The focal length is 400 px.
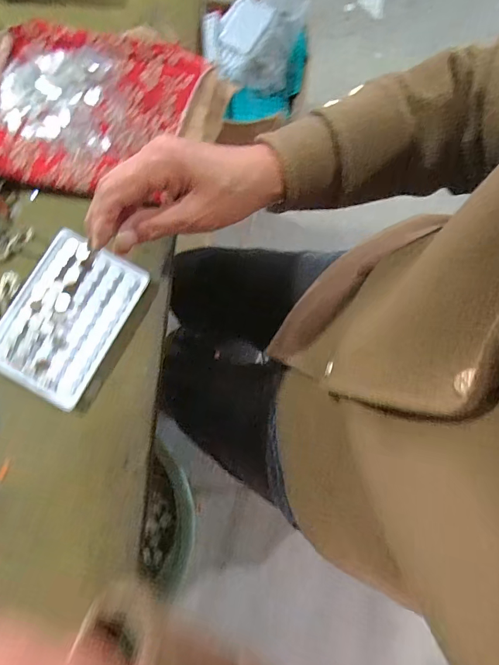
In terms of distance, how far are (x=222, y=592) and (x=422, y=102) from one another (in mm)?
987

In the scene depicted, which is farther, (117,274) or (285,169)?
(117,274)

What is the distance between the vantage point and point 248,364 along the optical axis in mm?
619

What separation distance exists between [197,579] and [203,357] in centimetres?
56.0

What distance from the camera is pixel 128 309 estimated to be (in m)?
0.349

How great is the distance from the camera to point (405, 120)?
284 millimetres

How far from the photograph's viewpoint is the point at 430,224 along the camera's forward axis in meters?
0.460

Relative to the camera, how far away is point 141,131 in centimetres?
35.6

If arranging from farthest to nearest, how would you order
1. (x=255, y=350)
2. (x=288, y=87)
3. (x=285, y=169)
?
(x=288, y=87) → (x=255, y=350) → (x=285, y=169)

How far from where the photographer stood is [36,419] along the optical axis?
0.340 metres

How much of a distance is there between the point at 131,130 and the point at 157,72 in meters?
0.062

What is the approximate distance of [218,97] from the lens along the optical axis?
1.210ft

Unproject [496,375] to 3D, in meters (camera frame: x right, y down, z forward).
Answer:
(0.108, 0.018, 0.190)

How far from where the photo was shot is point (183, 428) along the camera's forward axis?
25.98 inches

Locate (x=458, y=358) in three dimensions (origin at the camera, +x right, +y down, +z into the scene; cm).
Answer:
(10.8, 1.2, 22.4)

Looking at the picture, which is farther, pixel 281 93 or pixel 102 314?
pixel 281 93

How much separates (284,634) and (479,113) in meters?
1.018

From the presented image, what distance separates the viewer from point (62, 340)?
0.336m

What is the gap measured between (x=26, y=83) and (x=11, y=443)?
1.099ft

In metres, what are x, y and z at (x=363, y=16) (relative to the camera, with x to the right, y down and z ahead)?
(0.365, -1.015, 1.217)

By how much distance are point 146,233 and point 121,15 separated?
29.9 centimetres

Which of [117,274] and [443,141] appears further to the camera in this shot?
[117,274]

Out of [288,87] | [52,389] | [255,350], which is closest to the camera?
[52,389]
